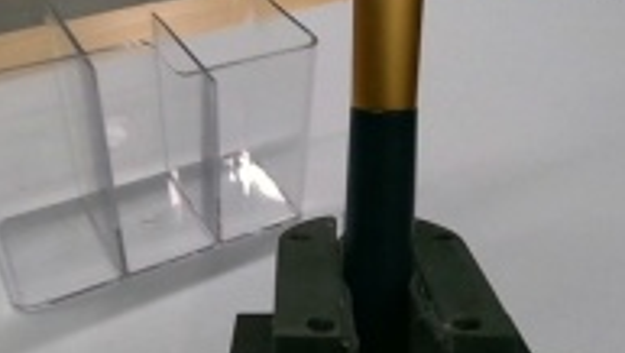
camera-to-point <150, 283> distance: 0.276 metres
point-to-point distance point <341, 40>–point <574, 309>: 0.234 metres
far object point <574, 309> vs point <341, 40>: point <341, 40>
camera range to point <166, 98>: 0.237 metres
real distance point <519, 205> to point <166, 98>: 0.177 metres
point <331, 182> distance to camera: 0.334 metres
